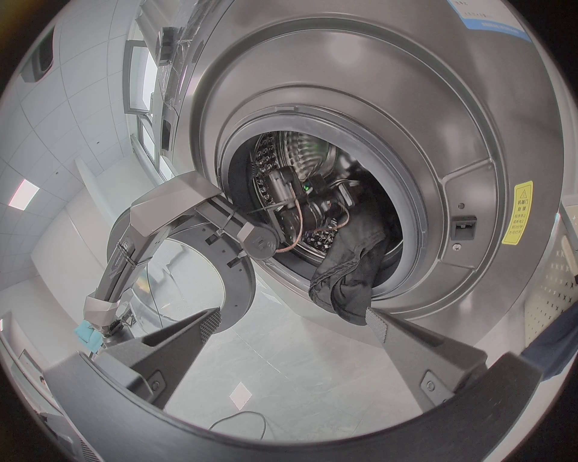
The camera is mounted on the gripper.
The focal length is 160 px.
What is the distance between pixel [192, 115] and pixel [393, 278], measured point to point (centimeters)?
approximately 34.5 cm
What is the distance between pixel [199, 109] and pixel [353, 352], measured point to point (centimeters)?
approximately 69.9 cm
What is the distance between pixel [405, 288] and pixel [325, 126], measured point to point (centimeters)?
approximately 20.6 cm
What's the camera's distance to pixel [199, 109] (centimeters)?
approximately 15.6 cm
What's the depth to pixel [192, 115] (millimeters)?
approximately 166 mm
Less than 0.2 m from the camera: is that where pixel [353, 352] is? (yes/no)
no
